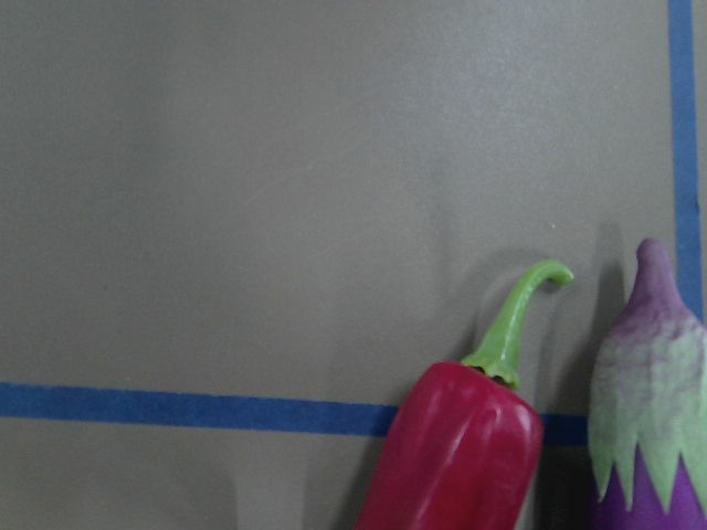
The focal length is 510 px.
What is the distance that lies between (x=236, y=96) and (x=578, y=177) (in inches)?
4.75

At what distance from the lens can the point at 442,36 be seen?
18.0 centimetres

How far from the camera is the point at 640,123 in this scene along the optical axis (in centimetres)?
18.6

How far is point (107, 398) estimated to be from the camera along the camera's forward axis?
155 mm

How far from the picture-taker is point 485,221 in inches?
6.86

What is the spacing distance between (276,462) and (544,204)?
4.83 inches

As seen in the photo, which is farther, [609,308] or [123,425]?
[609,308]

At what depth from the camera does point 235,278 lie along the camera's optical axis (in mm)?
163

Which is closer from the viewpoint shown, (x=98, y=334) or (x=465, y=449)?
(x=465, y=449)

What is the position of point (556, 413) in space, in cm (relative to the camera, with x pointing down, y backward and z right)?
(4.8, -17.0, 6.7)

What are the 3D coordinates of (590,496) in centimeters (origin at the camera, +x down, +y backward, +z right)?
(6.8, -15.2, 7.0)

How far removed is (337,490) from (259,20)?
156 millimetres

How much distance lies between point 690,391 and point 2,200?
20.7 centimetres

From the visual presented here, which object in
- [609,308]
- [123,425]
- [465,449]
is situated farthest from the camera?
[609,308]

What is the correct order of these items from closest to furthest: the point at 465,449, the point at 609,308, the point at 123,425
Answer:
1. the point at 465,449
2. the point at 123,425
3. the point at 609,308

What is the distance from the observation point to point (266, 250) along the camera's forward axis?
0.165 m

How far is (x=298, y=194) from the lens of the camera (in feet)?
0.551

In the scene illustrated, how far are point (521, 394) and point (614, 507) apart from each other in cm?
4.0

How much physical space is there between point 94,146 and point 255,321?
7.6cm

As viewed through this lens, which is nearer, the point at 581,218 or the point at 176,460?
the point at 176,460

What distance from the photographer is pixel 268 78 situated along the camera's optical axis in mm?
171

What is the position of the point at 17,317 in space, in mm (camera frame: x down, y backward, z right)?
(15, -154, -102)

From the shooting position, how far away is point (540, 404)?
16.9cm
